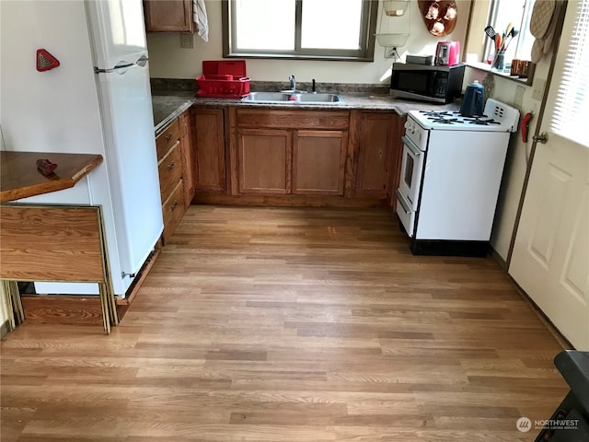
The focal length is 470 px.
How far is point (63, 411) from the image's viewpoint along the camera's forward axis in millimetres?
1906

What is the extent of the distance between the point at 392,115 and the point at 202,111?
1491mm

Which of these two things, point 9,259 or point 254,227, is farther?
point 254,227

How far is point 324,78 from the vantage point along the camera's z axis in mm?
4199

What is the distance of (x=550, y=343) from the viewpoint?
238cm

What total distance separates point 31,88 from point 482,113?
2739mm

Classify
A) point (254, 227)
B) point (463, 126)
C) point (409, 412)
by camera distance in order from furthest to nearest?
point (254, 227), point (463, 126), point (409, 412)

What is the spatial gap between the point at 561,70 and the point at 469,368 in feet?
5.24

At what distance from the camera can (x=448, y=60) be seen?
3766 mm

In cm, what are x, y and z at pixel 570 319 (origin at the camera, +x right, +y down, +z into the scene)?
(136, 49, 232)

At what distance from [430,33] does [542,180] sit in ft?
6.54

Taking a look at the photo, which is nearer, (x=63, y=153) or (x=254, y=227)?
(x=63, y=153)

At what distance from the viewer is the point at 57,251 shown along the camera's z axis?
221cm

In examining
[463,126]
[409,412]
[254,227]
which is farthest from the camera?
[254,227]

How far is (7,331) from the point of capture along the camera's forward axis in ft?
7.75

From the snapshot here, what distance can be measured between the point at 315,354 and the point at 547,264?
1.36 m

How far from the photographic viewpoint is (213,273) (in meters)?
2.96

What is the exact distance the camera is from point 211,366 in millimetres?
2176

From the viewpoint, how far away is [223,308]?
261cm

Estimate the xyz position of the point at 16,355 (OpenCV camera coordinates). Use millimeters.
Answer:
(-1303, 631, 2203)

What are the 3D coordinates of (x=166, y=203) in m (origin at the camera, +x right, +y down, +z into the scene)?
(-0.86, -0.11, 3.15)

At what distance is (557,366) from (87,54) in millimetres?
2022

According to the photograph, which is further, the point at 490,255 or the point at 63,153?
the point at 490,255
